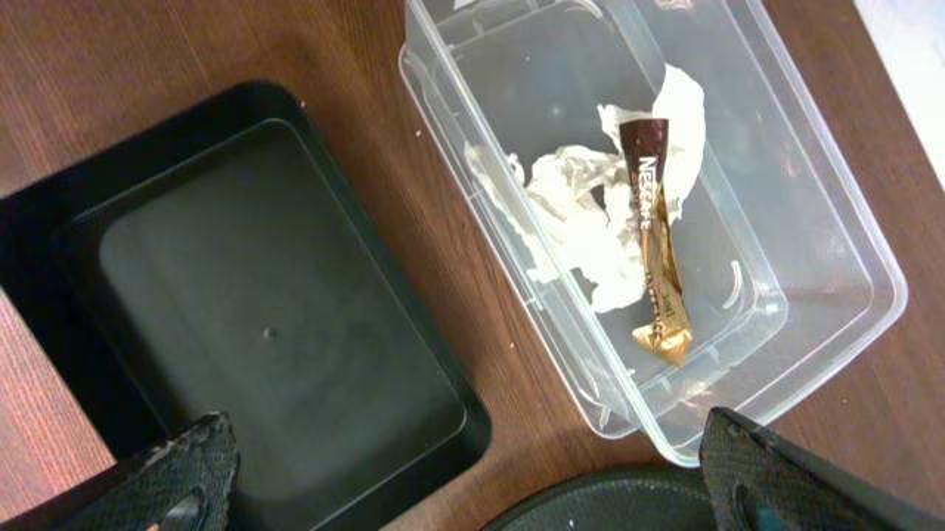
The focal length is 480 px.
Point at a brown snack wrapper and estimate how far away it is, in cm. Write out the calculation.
Location: (665, 337)
Edge pixels: (648, 119), (664, 359)
Apparent size = √((664 - 648)² + (359 - 119)²) = 241 px
True size ≈ 16.9 cm
Depth = focal length × true size / apparent size = 480 × 16.9 / 241 = 33.7 cm
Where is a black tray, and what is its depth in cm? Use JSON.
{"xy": [204, 285], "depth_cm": 30.9}
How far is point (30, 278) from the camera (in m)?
0.276
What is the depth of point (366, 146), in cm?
33.4
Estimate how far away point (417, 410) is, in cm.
32.8
